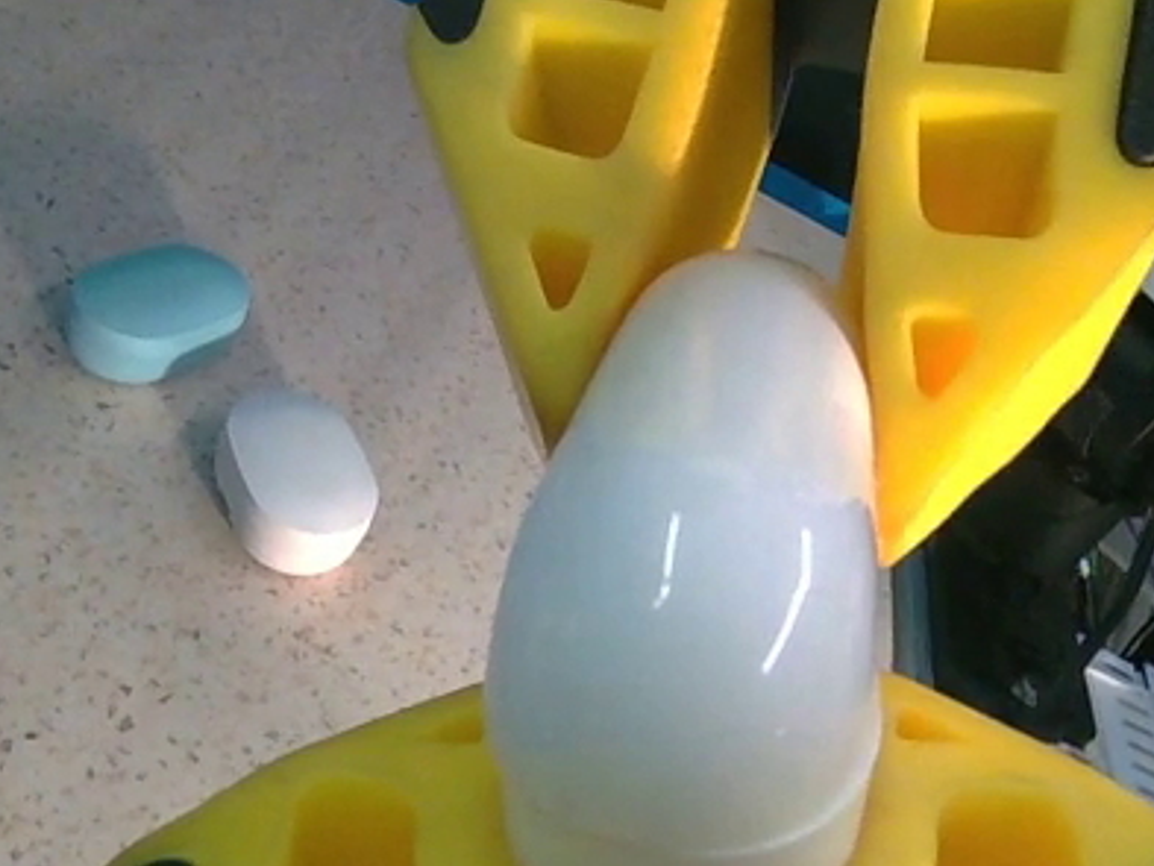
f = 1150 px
Before grasping, the arm should get the white charging case at pixel <295, 471> into the image centre. Should the camera yaw right or left? Answer: left
With pixel columns counted from the left edge, is the white charging case at pixel <295, 471>'s column minus the centre column positive or negative? Answer: negative
